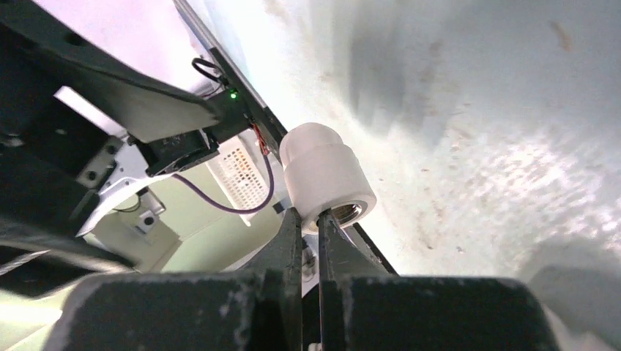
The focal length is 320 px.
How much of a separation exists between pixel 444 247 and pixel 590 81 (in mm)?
120

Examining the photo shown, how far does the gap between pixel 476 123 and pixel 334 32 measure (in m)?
0.08

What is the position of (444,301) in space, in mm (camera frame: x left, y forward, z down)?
(-13, 32, 13)

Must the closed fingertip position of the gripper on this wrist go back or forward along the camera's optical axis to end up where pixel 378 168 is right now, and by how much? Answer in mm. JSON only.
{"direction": "forward", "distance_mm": 46}

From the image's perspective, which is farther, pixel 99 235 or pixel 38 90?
pixel 99 235

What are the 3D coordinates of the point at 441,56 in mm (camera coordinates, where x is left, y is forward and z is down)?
(-42, 103, -39)

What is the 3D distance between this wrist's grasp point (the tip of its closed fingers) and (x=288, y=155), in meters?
0.03

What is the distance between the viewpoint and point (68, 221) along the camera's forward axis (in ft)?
0.57

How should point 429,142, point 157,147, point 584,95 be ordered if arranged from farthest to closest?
point 157,147 → point 429,142 → point 584,95

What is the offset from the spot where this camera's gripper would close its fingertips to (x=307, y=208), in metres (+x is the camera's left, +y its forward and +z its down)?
(0.002, -0.017, -0.004)

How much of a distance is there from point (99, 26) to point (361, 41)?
0.61 metres

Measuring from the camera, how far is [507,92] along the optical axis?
3.49 inches

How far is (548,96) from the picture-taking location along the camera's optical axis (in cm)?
8.0

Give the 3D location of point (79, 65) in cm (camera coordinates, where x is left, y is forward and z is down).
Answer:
(11.6, 15.5, -5.5)

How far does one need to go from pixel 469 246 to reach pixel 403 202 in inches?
1.85

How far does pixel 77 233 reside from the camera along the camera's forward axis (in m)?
0.17

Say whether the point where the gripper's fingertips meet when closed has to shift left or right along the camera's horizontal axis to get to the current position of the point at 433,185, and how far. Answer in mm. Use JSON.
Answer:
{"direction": "right", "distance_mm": 58}

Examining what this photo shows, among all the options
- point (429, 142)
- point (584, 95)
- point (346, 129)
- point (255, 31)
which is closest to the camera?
point (584, 95)

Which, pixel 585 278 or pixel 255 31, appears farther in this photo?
pixel 255 31

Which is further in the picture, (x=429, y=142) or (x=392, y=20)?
(x=429, y=142)

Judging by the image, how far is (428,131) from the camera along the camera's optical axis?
0.428 feet

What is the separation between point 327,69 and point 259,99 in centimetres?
23.2

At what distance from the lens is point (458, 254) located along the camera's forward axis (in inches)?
6.48

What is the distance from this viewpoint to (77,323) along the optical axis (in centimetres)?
3.1

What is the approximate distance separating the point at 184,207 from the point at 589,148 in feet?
3.85

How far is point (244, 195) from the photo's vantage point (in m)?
0.87

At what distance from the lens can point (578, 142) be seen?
7.9cm
